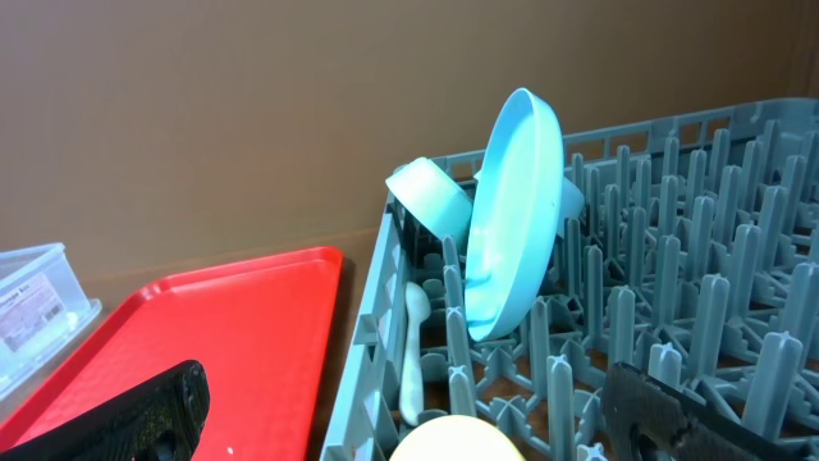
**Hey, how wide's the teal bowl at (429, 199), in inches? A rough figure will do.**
2 in

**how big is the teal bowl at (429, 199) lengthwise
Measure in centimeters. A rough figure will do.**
9 cm

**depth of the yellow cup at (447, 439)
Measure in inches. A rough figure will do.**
8 in

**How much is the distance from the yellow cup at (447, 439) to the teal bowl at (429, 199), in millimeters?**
241 mm

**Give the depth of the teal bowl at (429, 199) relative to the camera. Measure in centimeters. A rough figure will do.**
40 cm

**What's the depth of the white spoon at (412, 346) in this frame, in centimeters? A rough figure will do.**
33 cm

